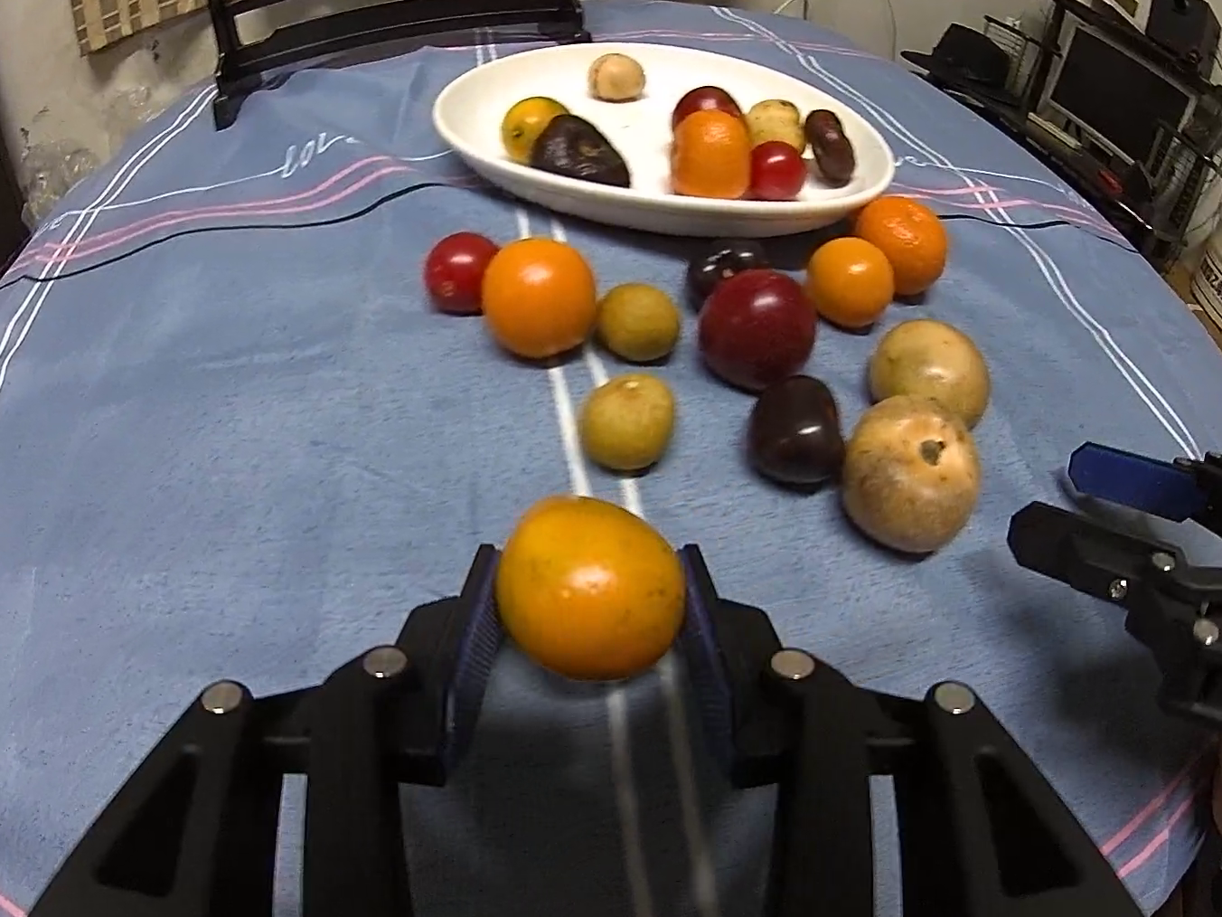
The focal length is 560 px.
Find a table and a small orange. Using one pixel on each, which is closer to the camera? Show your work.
Table: at (225, 431), depth ≈ 16.1 cm
Small orange: at (591, 587), depth ≈ 9.3 cm
Depths: 9.3 < 16.1
Closer to the camera: small orange
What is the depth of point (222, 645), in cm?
11.6
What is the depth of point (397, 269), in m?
0.215
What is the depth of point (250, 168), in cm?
28.7
